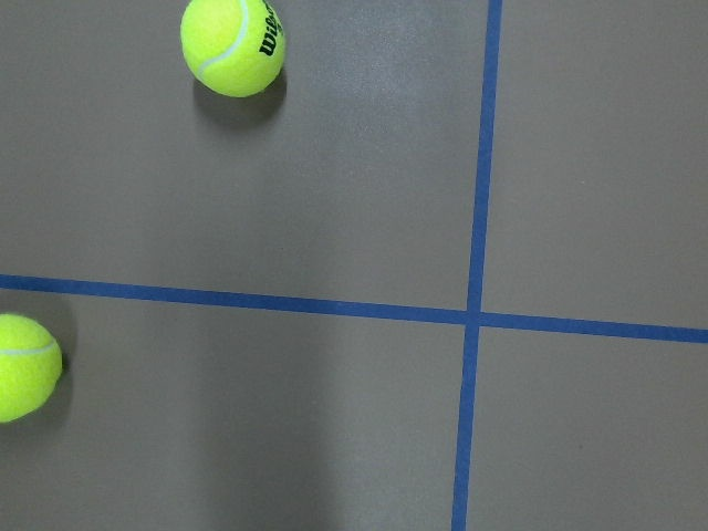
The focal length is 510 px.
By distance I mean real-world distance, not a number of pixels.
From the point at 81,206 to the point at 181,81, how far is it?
0.117 meters

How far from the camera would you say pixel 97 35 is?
375 mm

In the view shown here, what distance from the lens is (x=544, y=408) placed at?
36.2cm

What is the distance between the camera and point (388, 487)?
0.360m

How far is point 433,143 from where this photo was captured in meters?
0.371

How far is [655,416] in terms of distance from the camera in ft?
1.184

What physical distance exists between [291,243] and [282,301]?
0.042m

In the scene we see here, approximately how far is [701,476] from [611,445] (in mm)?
68

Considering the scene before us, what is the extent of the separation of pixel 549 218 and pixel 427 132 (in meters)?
0.108

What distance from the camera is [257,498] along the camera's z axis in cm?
36.1

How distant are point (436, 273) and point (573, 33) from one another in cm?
20.4

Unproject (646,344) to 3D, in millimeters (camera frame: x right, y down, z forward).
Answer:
(209, 58, 364)

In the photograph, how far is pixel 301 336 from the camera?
1.200 ft

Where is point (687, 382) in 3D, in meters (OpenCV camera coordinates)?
(0.237, 0.084, 0.362)

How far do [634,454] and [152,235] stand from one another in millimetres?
378

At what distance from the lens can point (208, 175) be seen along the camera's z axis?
14.60 inches

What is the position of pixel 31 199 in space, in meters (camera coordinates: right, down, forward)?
(-0.235, -0.047, 0.370)

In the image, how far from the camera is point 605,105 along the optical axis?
0.371 metres
